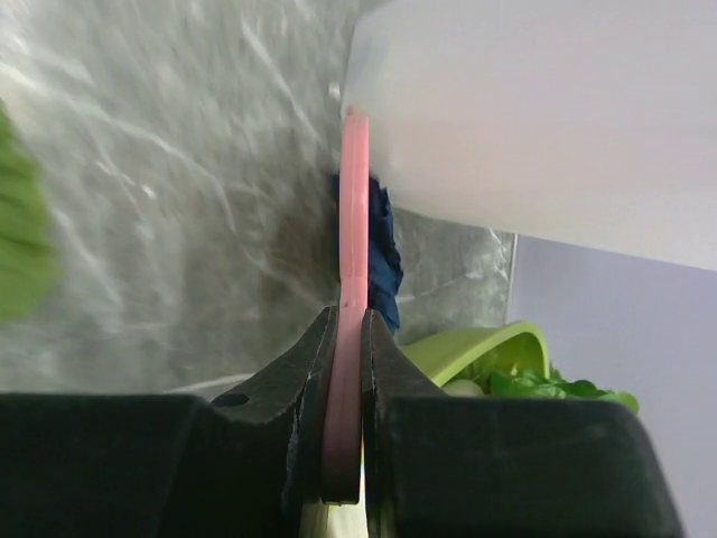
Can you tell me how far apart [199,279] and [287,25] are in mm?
153

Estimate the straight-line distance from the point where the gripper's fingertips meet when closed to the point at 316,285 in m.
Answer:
0.14

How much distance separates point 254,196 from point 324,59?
99 millimetres

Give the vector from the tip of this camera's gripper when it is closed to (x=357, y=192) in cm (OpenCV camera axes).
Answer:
(0.2, -4.4, 0.1)

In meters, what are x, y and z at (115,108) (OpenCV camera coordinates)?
(-0.112, -0.070, 0.194)

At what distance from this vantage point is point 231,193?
0.24m

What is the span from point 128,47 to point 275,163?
8.9 centimetres

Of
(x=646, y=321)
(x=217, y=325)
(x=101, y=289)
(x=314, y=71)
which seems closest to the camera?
(x=101, y=289)

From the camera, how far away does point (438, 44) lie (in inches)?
8.96

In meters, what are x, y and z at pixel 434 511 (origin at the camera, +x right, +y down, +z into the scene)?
(0.004, 0.016, 0.028)

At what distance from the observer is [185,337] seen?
22.8cm

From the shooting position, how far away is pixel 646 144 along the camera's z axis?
0.549ft

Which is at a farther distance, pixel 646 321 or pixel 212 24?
pixel 646 321

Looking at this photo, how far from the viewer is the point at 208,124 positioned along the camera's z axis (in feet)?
0.74

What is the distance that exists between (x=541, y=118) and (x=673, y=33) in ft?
0.18

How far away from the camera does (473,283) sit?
1.419 feet

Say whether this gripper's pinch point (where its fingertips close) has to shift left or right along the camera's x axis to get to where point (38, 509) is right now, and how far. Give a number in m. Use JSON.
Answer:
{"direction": "left", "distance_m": 0.016}

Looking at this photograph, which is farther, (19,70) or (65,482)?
(19,70)

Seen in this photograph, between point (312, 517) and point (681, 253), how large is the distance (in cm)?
20.9

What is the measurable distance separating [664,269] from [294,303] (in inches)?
13.97

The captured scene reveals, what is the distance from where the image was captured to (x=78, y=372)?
0.638ft

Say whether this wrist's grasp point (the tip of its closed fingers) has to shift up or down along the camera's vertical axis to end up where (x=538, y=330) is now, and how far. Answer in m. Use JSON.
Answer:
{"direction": "down", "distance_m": 0.033}

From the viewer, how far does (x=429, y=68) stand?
9.15 inches

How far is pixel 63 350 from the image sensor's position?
0.19 meters

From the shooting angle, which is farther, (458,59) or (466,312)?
(466,312)

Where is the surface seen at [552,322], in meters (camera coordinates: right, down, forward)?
(0.206, 0.061, 0.485)

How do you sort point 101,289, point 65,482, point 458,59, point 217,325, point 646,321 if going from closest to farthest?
point 65,482, point 101,289, point 458,59, point 217,325, point 646,321
